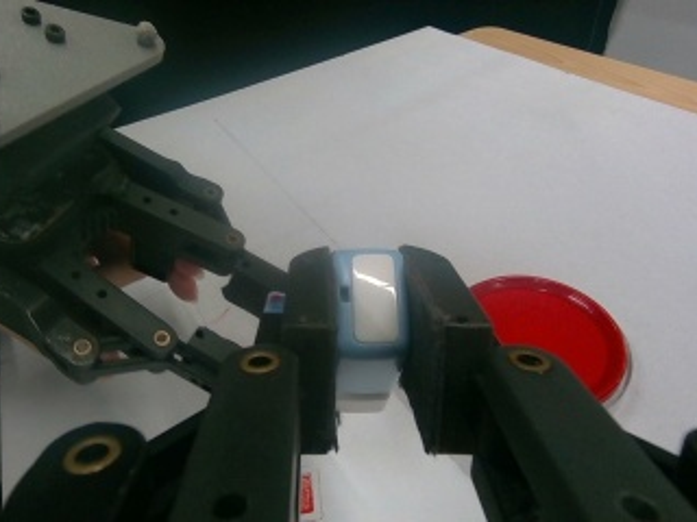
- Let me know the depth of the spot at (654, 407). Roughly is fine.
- 204 millimeters.
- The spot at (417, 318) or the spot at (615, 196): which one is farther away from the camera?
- The spot at (615, 196).
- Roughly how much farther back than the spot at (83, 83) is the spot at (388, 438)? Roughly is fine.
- 88 millimeters.
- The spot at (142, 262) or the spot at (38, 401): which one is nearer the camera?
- The spot at (142, 262).
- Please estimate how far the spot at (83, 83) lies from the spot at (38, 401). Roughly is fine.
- 186 millimeters.
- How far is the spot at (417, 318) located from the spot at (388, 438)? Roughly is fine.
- 133 millimeters.
